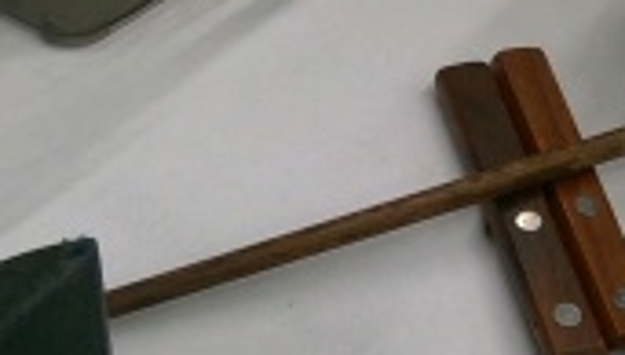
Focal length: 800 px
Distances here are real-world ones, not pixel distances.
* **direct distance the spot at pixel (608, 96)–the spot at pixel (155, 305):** 5.8 inches
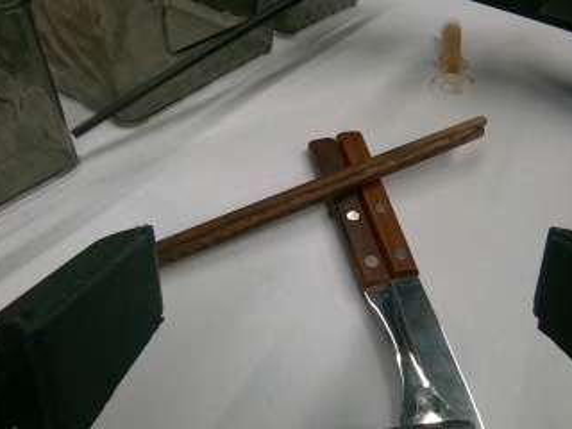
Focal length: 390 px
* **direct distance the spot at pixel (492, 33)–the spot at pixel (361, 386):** 16.7 inches
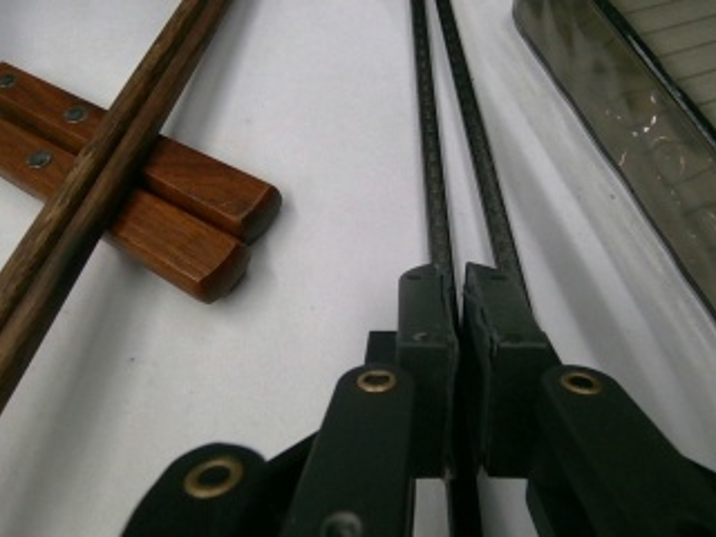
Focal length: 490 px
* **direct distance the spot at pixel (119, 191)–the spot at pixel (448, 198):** 3.1 inches
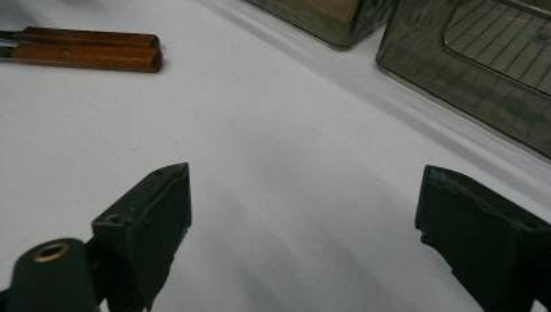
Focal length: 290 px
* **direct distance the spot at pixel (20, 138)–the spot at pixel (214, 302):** 5.6 inches
